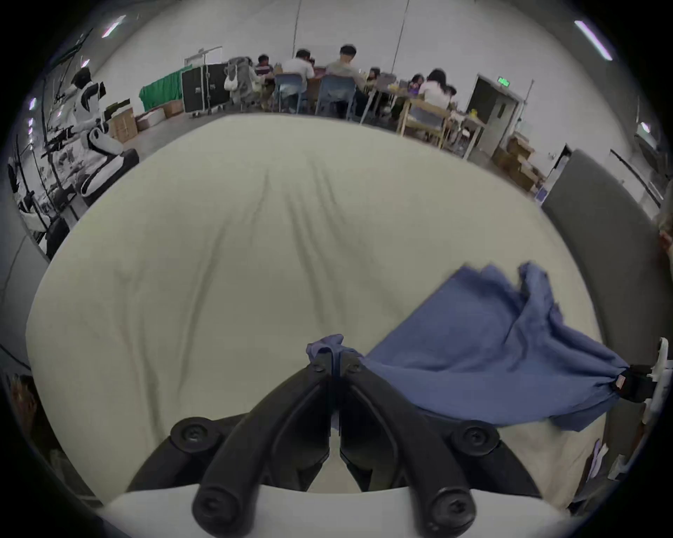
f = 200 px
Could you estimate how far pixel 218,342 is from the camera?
17.2 centimetres.
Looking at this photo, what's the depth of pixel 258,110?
260.1 centimetres.
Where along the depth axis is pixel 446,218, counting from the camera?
36.0 centimetres.
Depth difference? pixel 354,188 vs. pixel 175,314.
18.9 centimetres.
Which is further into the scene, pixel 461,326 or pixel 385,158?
Pixel 385,158.
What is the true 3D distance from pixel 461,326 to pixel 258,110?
404.6 centimetres.
